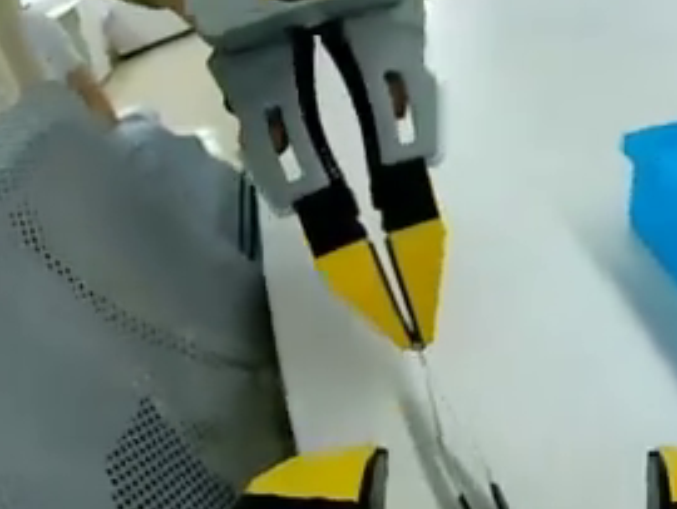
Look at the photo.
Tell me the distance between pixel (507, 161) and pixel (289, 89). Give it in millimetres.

roughly 190 mm

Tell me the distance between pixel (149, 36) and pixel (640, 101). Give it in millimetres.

roughly 4358 mm

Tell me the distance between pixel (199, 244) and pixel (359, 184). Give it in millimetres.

roughly 119 mm

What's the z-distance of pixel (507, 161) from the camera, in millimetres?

roughly 328 mm

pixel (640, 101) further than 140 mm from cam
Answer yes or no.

yes

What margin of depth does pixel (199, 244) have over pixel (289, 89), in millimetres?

roughly 96 mm

